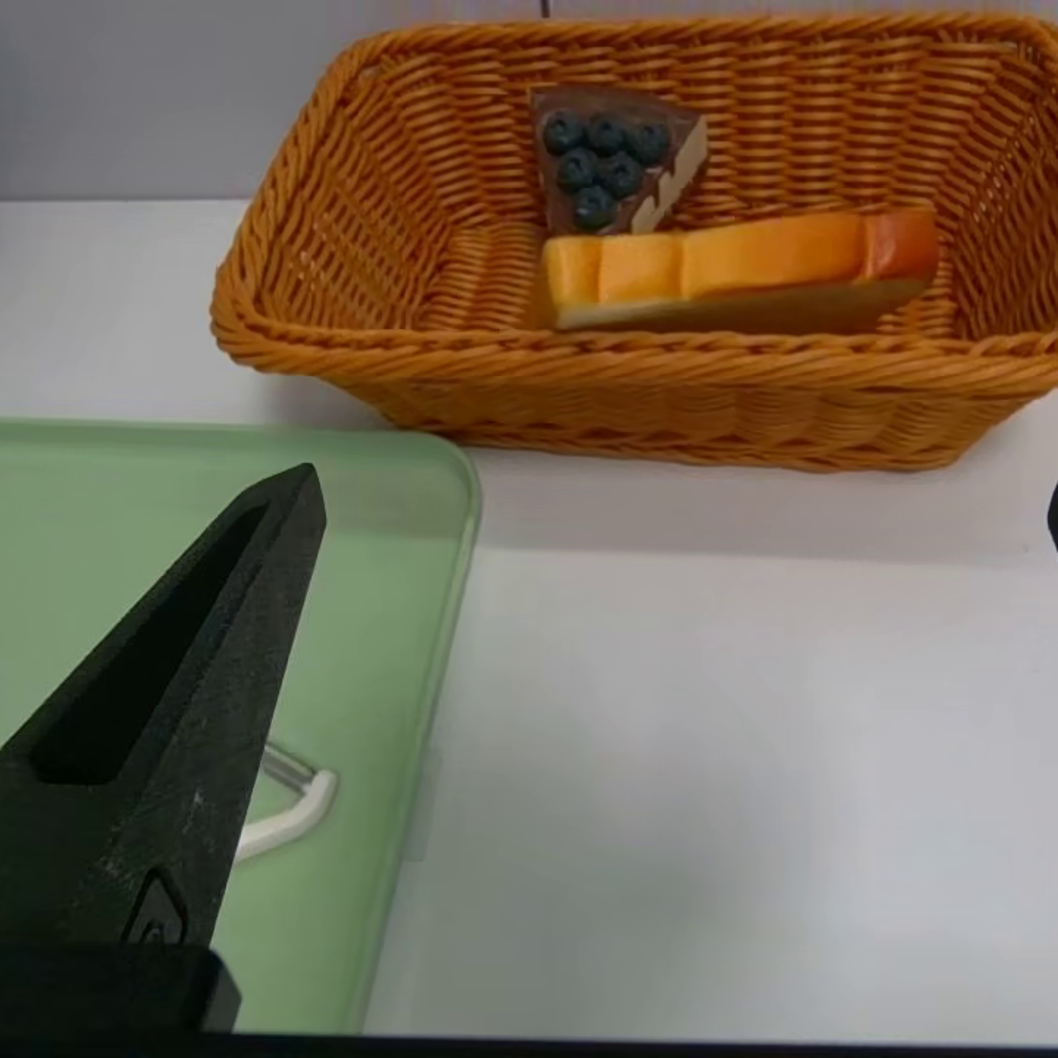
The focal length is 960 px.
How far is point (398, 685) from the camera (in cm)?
32.4
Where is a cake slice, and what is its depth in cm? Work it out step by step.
Location: (811, 274)
Endpoints: (737, 225), (742, 331)
Size in pixels = sqrt((742 - 737)^2 + (331 - 225)^2) = 106 px
Real size: about 3.1 cm
Depth = focal length * real size / size in pixels = 960 * 3.1 / 106 = 28.1 cm
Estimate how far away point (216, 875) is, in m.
0.085
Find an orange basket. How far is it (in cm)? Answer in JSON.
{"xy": [877, 112], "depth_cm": 39.7}
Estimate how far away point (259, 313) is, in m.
0.319
